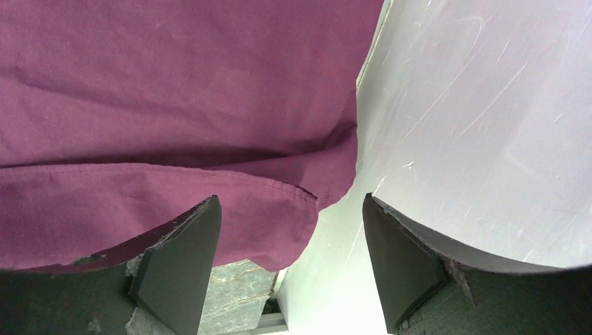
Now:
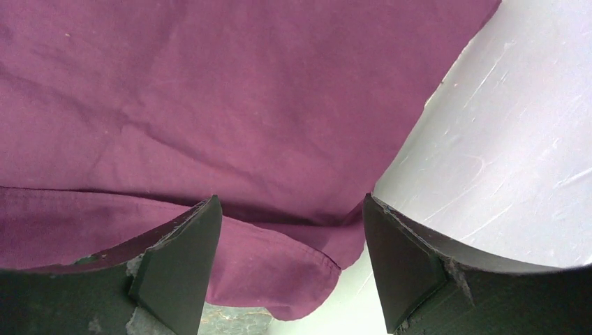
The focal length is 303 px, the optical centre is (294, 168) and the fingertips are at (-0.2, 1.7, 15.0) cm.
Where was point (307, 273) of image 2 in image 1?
[280, 212]
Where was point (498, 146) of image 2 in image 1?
out of view
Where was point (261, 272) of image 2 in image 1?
[227, 222]
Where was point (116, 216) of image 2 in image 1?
[27, 193]
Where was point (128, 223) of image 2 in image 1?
[43, 199]
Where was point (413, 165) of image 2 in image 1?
[397, 59]
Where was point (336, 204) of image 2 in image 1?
[308, 128]
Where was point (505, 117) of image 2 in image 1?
out of view
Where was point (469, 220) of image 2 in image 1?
[472, 101]
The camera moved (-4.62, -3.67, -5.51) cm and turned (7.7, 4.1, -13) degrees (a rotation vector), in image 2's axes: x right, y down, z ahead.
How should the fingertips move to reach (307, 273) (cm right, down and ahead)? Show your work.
In image 1: (280, 212)
Lens distortion: small
Without the rotation = (280, 212) rotated by (-7.7, -4.1, 13) degrees = (243, 248)
Disparity in x = 243 − 307 = -64 px
Pixels from centre = 243 − 294 = -51 px
Depth = (focal length × move right − pixels from centre × move ahead) / disparity = (303 × (-4.62) − (-51) × (-5.51)) / (-64) = (-1399.86 − 281.01) / (-64) = -1680.87 / (-64) = 26.3 cm
Right of the camera = (x − centre x) × depth / focal length = (307 − 294) × 26.3 / 303 = 1.1 cm
Down from the camera = (y − centre y) × depth / focal length = (273 − 168) × 26.3 / 303 = 9.1 cm
Offset = (right, down, depth) − fingertips = (1.1, 9.1, 26.3) − (-0.2, 1.7, 15.0) = (1.3, 7.4, 11.3) cm
Between the fingers? no
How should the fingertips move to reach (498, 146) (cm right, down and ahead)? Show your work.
In image 1: out of view, so can't triangulate
Depth ≈ 27.0 cm
Right of the camera ≈ 18.4 cm
Down from the camera ≈ -2.0 cm
Offset = (right, down, depth) − fingertips = (18.4, -2.0, 27.0) − (-0.2, 1.7, 15.0) = (18.6, -3.7, 12.0) cm
Between the fingers? no
